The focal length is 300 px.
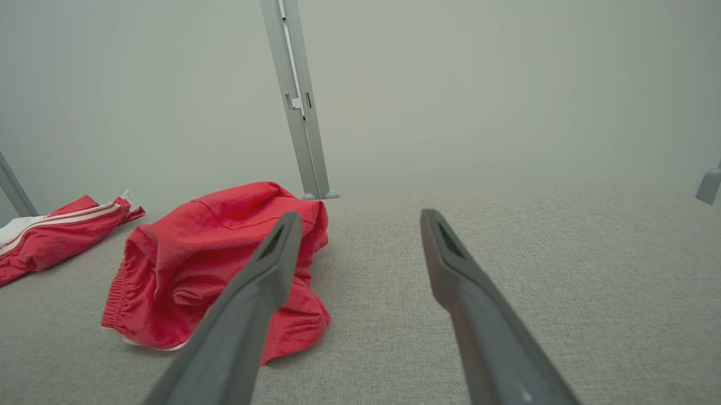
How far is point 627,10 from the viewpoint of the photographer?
22.51 inches

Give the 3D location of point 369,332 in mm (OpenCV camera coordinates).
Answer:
(8, 106, 247)

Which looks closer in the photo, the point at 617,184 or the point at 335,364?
the point at 335,364

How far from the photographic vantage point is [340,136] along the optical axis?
0.746m

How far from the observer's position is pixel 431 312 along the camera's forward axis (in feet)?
0.844

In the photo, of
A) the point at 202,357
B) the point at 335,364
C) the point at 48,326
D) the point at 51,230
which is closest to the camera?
the point at 202,357

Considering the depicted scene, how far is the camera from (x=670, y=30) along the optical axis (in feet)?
1.896

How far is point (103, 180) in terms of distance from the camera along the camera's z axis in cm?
87.7

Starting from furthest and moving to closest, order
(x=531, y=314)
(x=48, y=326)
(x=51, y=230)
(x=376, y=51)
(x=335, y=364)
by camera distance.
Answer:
(x=376, y=51) > (x=51, y=230) > (x=48, y=326) > (x=531, y=314) > (x=335, y=364)

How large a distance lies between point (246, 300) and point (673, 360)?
283mm

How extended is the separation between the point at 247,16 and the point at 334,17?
0.644 feet

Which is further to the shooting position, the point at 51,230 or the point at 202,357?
the point at 51,230

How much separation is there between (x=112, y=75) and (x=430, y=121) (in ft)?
2.660

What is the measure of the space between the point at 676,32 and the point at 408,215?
2.269 ft

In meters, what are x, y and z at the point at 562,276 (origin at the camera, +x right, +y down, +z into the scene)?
(0.184, 0.068, 0.279)

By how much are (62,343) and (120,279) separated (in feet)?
0.368

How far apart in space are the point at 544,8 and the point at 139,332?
31.83 inches

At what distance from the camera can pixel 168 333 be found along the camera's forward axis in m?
0.243

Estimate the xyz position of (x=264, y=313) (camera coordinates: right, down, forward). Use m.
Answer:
(-0.025, 0.029, 0.077)

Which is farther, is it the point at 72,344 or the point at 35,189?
the point at 35,189

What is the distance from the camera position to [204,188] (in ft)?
2.799

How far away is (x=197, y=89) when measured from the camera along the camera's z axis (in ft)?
2.373

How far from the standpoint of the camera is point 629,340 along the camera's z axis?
8.60 inches
